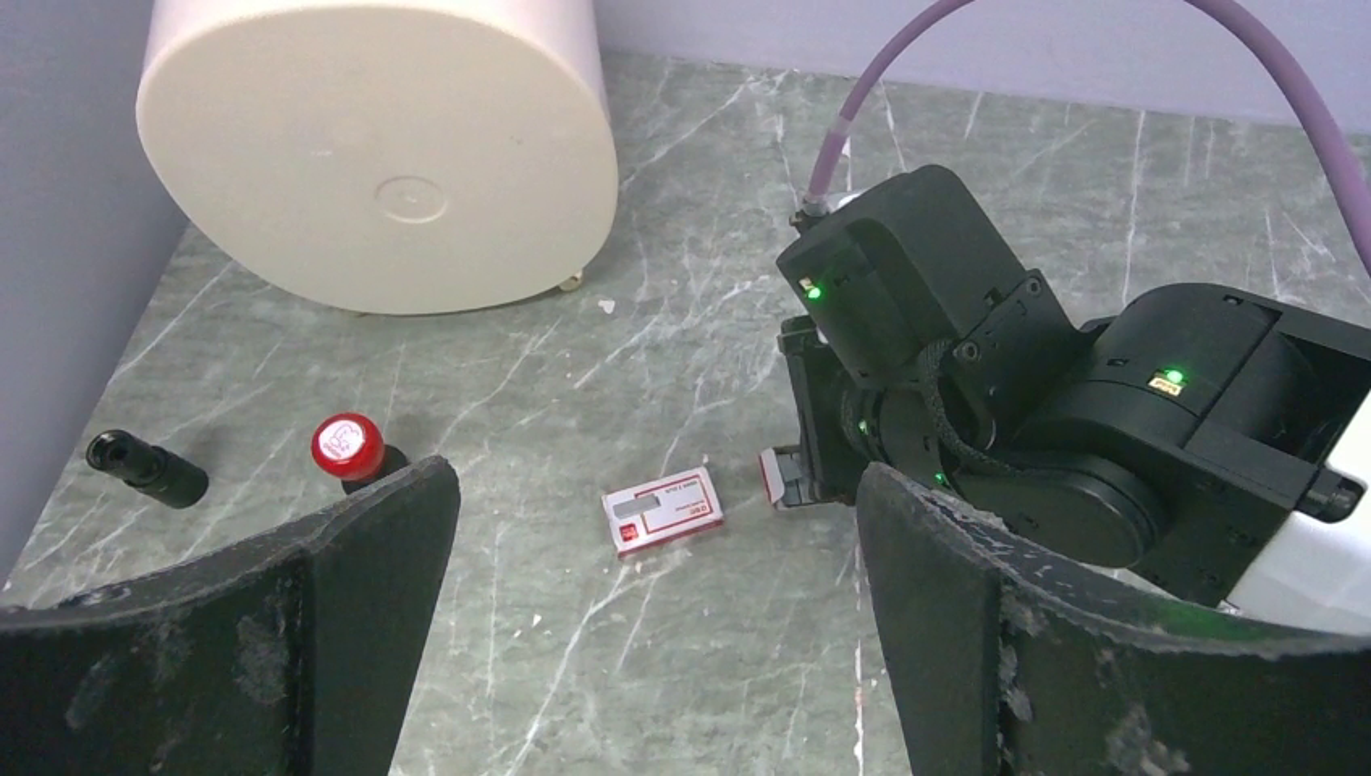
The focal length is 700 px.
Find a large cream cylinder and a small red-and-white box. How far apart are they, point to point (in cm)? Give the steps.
Large cream cylinder: at (379, 141), depth ≈ 33.9 cm
Small red-and-white box: at (658, 510), depth ≈ 42.9 cm
Gap across the image ≈ 23.6 cm
Depth gap = 42.9 − 33.9 = 9.0 cm
Total distance = √(gap across the image² + depth gap²) = √(23.6² + 9.0²) = 25.3 cm
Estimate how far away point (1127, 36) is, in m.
0.576
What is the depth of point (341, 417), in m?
0.381
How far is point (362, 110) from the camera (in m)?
0.321
